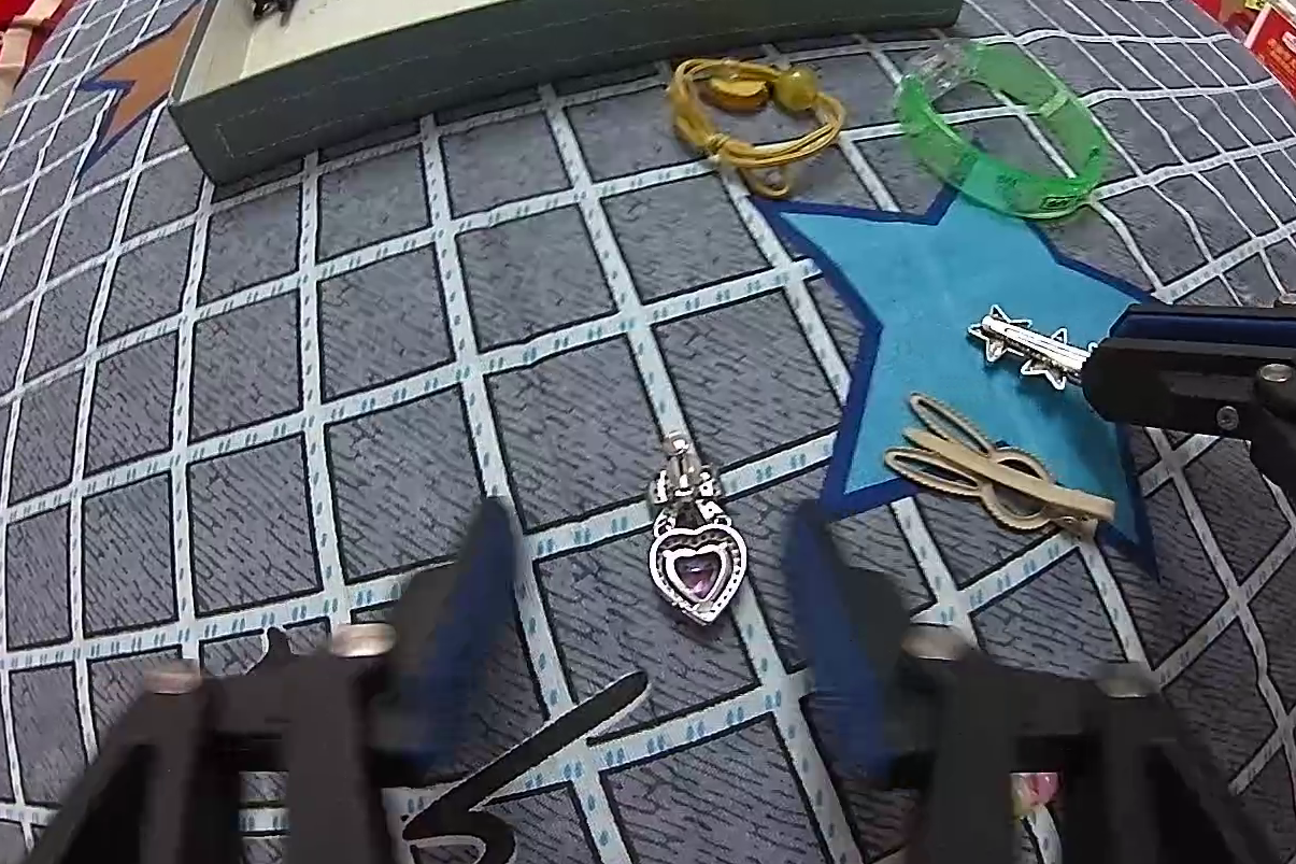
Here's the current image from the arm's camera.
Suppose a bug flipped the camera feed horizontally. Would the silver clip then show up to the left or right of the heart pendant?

Left

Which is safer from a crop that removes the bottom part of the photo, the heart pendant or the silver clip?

The silver clip

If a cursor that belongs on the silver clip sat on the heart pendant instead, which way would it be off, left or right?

Left

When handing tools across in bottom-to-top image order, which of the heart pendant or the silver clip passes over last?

The silver clip

